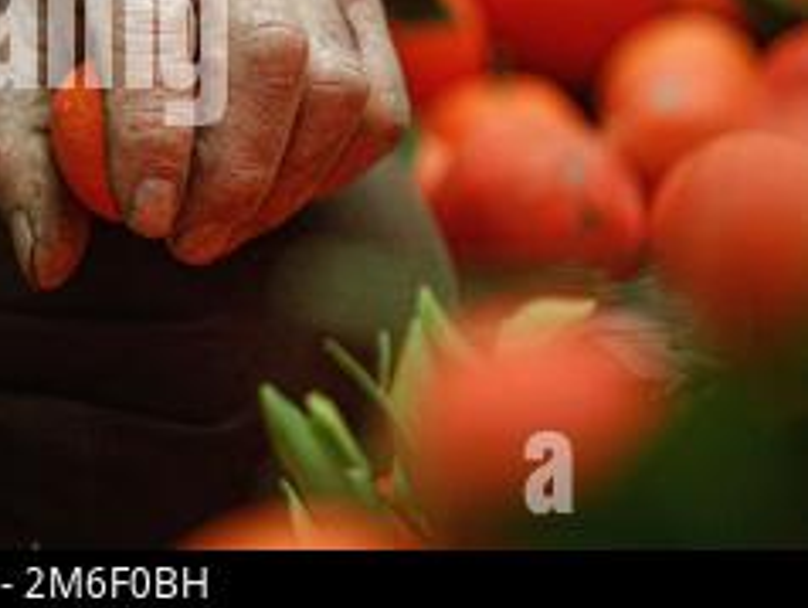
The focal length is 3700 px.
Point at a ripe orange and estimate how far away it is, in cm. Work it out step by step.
Pixel: (517, 409)
Edges: (412, 473), (650, 371)
Size in pixels = sqrt((650 - 412)^2 + (473 - 371)^2) = 259 px
Real size ≈ 7.2 cm
Depth = focal length * real size / size in pixels = 3700 * 7.2 / 259 = 102.9 cm
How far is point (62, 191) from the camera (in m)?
1.509
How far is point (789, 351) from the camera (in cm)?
94.1
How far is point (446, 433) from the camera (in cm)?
103.7
